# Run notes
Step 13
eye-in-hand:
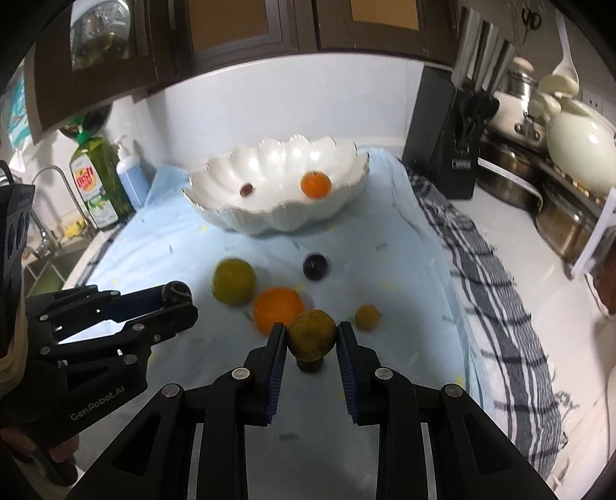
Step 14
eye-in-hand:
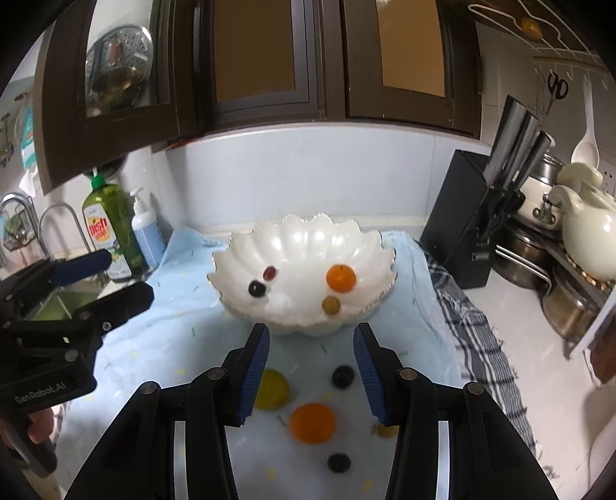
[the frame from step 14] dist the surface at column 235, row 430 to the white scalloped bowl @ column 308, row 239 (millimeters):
360
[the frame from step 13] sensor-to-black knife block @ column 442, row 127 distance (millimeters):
278
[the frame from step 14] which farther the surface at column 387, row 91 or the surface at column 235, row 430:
surface at column 387, row 91
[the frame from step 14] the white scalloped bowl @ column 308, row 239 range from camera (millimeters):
467
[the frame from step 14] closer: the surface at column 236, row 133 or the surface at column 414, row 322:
surface at column 414, row 322
